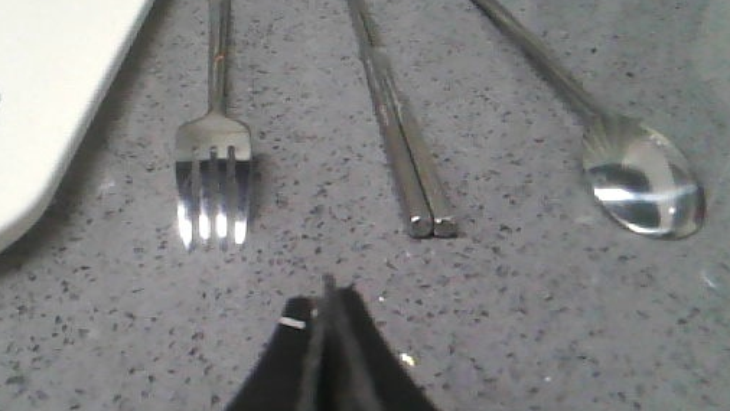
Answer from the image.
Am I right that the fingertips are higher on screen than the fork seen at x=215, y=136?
no
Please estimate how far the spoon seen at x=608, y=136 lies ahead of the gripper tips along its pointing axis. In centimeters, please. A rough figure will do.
14 cm
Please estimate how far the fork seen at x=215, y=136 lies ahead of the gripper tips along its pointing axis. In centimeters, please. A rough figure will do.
12 cm
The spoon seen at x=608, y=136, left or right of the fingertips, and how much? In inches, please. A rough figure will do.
4 in right
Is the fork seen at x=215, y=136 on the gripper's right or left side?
left
